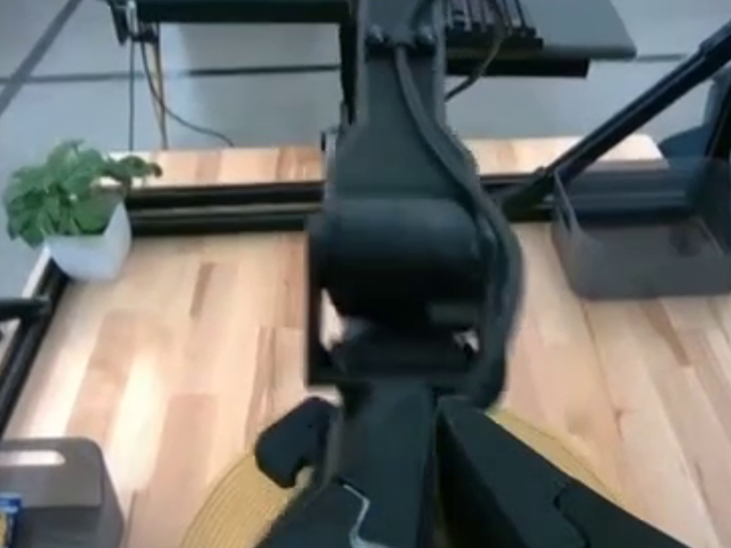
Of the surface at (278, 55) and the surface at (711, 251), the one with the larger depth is the surface at (278, 55).
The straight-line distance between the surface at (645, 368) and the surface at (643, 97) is two hundred eighty millimetres.
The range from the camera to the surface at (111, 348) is six hundred thirty-two millimetres.
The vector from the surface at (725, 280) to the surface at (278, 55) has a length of two thousand six hundred forty-seven millimetres.
